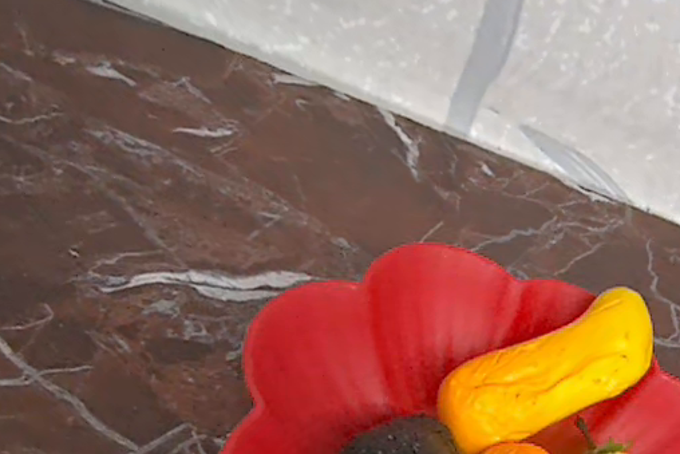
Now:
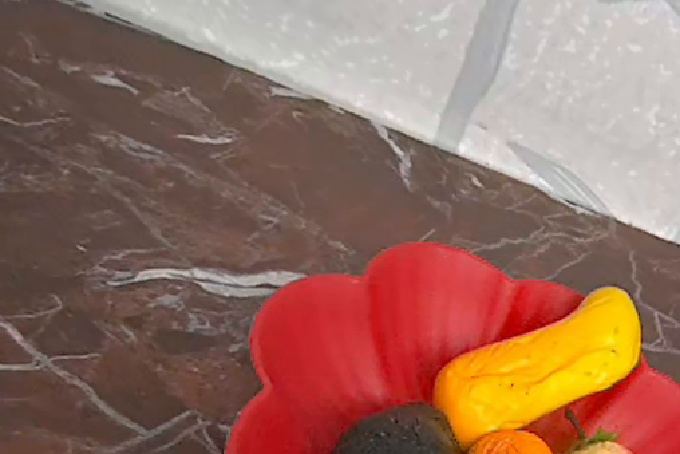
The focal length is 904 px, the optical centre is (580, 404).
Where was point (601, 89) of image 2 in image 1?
[617, 70]
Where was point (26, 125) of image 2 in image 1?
[18, 122]
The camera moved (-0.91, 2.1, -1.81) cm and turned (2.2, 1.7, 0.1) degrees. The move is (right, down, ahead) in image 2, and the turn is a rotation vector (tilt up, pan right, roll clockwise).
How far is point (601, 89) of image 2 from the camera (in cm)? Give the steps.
Same point in image 1: (617, 70)
Lens distortion: small, but non-square pixels can throw off triangulation
Estimated depth ≈ 65.4 cm
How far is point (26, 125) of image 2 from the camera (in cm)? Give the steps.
Same point in image 1: (18, 122)
Lens distortion: small, but non-square pixels can throw off triangulation
Estimated depth ≈ 47.1 cm
